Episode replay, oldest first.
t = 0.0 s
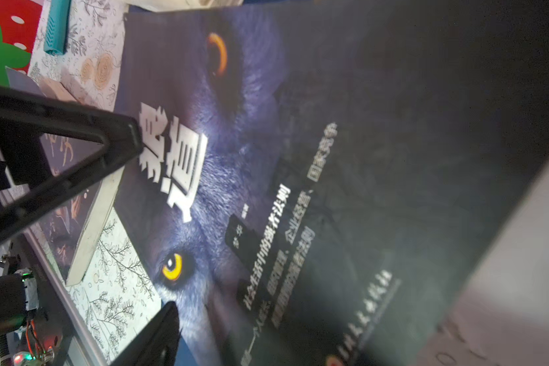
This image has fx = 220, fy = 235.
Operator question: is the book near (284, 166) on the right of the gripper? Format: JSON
{"answer": true}

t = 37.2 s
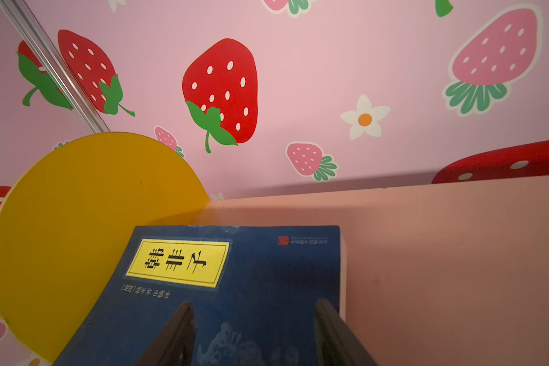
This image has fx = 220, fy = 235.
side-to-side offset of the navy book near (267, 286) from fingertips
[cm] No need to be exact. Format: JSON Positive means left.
{"left_cm": -1}

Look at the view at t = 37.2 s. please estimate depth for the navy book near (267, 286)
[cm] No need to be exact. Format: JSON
{"answer_cm": 13}

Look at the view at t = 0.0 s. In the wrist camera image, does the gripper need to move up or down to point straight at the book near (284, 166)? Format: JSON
{"answer": "up"}

